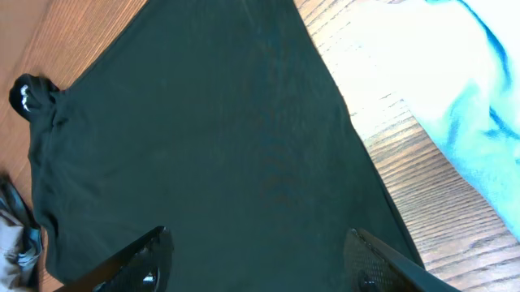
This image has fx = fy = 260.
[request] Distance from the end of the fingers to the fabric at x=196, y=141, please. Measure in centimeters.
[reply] approx 24.6 cm
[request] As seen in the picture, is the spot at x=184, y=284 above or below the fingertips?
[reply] below
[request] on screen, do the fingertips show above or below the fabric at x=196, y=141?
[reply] below
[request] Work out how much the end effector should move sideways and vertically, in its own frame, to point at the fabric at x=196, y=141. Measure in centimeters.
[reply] left 7.7 cm / down 6.0 cm
